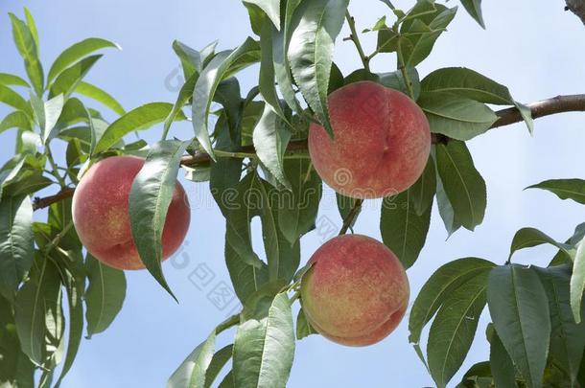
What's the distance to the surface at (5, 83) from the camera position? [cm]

106.0

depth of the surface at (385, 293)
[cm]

79.2

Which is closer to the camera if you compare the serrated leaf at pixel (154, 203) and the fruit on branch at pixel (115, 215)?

serrated leaf

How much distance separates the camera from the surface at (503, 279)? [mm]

781

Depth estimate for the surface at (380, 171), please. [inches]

31.0

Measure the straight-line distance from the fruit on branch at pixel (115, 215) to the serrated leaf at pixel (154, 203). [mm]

130

